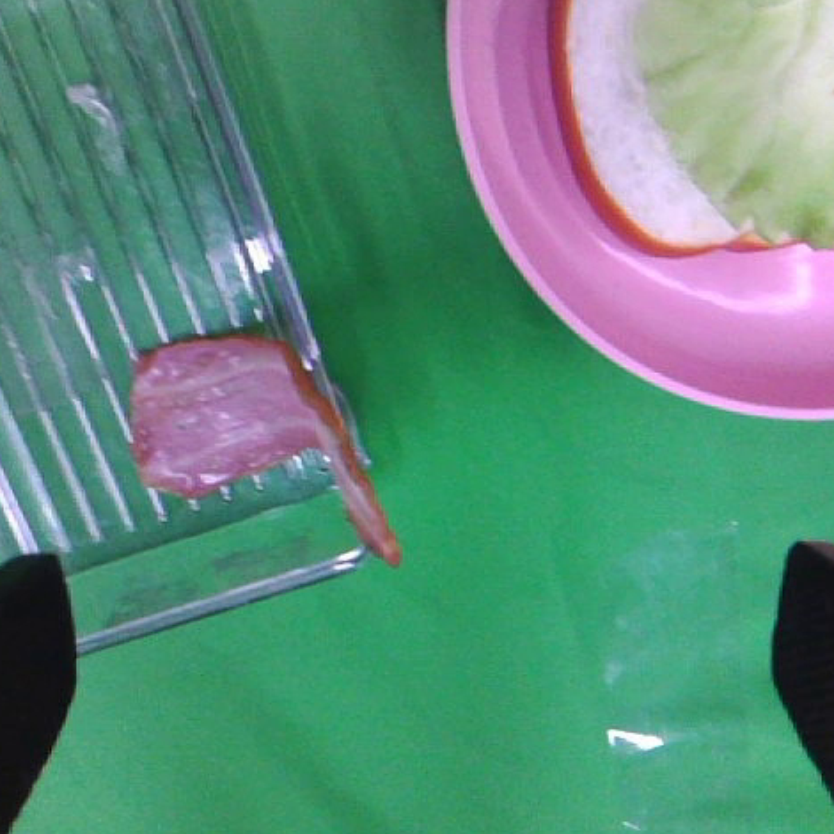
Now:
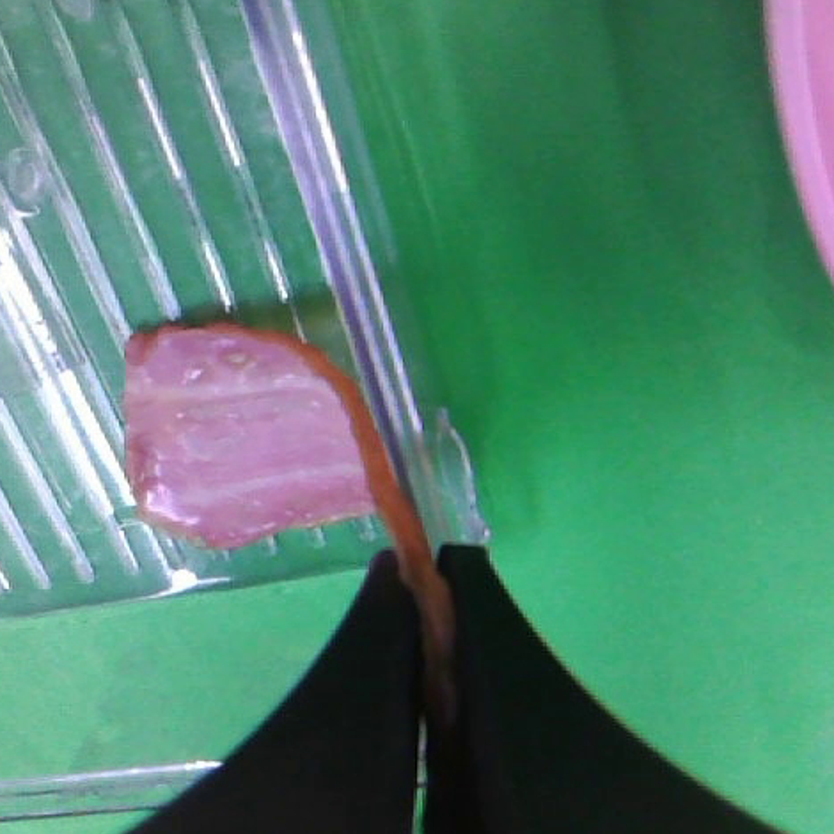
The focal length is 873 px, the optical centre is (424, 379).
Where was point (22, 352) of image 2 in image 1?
[64, 377]
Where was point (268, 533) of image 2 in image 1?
[226, 482]
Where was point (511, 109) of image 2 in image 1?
[354, 204]
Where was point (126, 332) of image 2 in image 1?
[134, 355]
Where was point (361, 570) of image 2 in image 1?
[283, 508]
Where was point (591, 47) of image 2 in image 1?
[392, 169]
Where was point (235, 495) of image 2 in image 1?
[205, 456]
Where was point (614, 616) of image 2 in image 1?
[456, 520]
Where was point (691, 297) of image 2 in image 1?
[466, 301]
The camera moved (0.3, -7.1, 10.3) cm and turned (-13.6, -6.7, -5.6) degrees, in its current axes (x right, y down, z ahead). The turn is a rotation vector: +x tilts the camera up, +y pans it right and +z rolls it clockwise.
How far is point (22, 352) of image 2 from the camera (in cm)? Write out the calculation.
In image 1: (64, 377)
Lens distortion: small
With the camera's turn undone = (64, 377) rotated by (13.6, 6.7, 5.6) degrees = (181, 140)
Disparity in y = 140 − 352 = -212 px
Pixels from centre = 140 − 379 = -239 px
Depth = (focal length × move down − pixels from centre × move ahead) ÷ disparity = (873 × (-7.1) − (-239) × 10.3) ÷ (-212) = (-6198.3 − (-2461.7)) ÷ (-212) = -3736.6 ÷ (-212) = 17.6 cm
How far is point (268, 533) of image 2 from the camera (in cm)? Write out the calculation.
In image 1: (226, 482)
Lens distortion: small
With the camera's turn undone = (226, 482) rotated by (13.6, 6.7, 5.6) degrees = (332, 259)
Disparity in y = 259 − 533 = -274 px
Pixels from centre = 259 − 379 = -120 px
Depth = (focal length × move down − pixels from centre × move ahead) ÷ disparity = (873 × (-7.1) − (-120) × 10.3) ÷ (-274) = (-6198.3 − (-1236)) ÷ (-274) = -4962.3 ÷ (-274) = 18.1 cm
